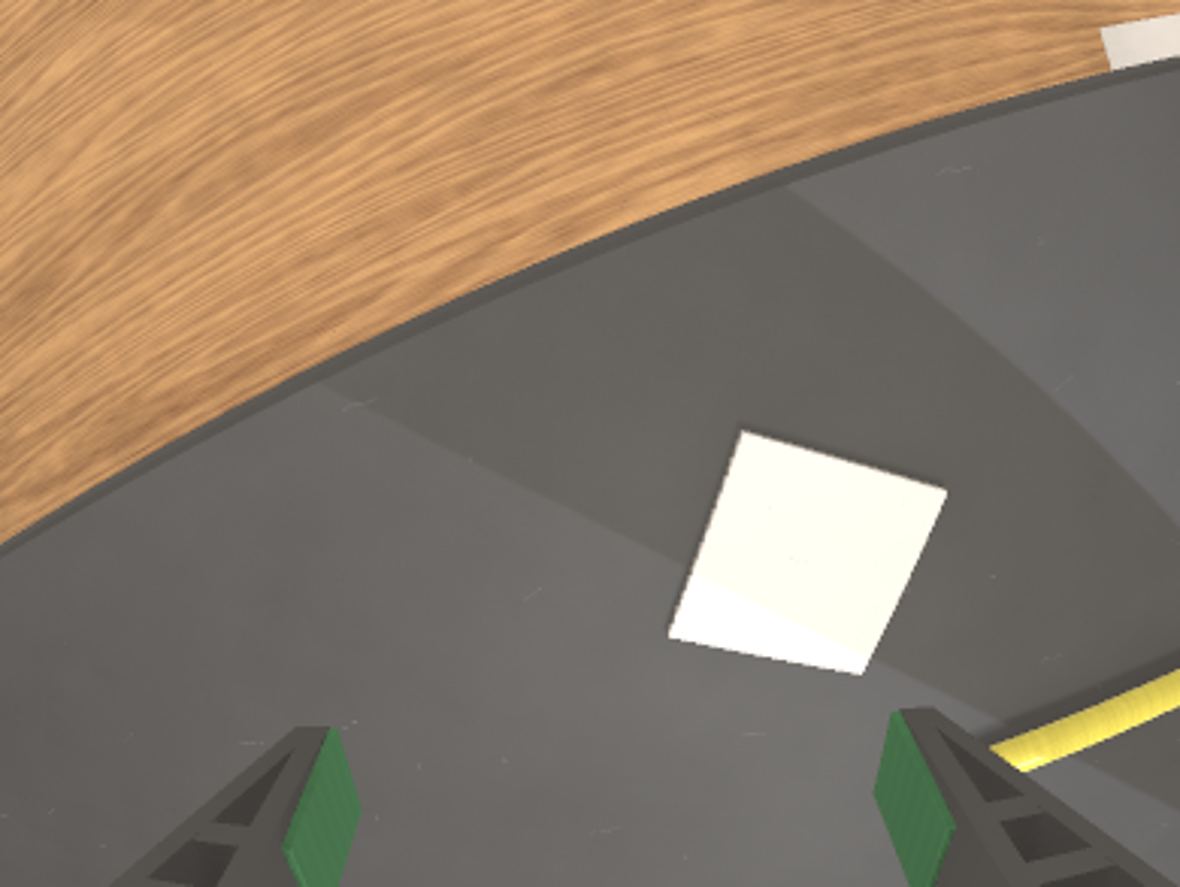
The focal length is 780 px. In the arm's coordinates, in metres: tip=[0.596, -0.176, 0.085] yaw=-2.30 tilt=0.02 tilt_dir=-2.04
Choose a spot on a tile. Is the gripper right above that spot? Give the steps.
Tile: pixel (803, 555)
Going straight down, the gripper lands at: (596, 444)
Gap right in the picture ≈ 0.051 m
Gap up in the picture ≈ -0.031 m
Picture right, in the arm's axes = (cos(yaw), sin(yaw)) = (cos(-2.30), sin(-2.30)) = (-0.666, -0.746)
Picture up, in the arm's axes = (-sin(yaw), cos(yaw)) = (0.746, -0.666)
Move = gap right × picture right + gap up × picture up = 0.051 × (-0.666, -0.746) + (-0.031) × (0.746, -0.666) = (-0.057, -0.017) m
Goal = tip + move = (0.596, -0.176) + (-0.057, -0.017) = (0.539, -0.193) m
Length of the move = √((-0.057)² + (-0.017)²) = 0.059 m
Lined up (within 0.02 m)? 0.059 ≥ 0.02, so no
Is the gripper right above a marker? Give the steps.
Marker: pixel (1117, 712)
Going straight down, the gripper lands at: (596, 444)
Gap right in the picture ≈ 0.169 m
Gap up in the picture ≈ -0.094 m
Picture right, in the arm's axes = (cos(yaw), sin(yaw)) = (cos(-2.30), sin(-2.30)) = (-0.666, -0.746)
Picture up, in the arm's axes = (-sin(yaw), cos(yaw)) = (0.746, -0.666)
Move = gap right × picture right + gap up × picture up = 0.169 × (-0.666, -0.746) + (-0.094) × (0.746, -0.666) = (-0.183, -0.063) m
Goal = tip + move = (0.596, -0.176) + (-0.183, -0.063) = (0.413, -0.239) m
Length of the move = √((-0.183)² + (-0.063)²) = 0.194 m
Lined up (within 0.02 m)? 0.194 ≥ 0.02, so no
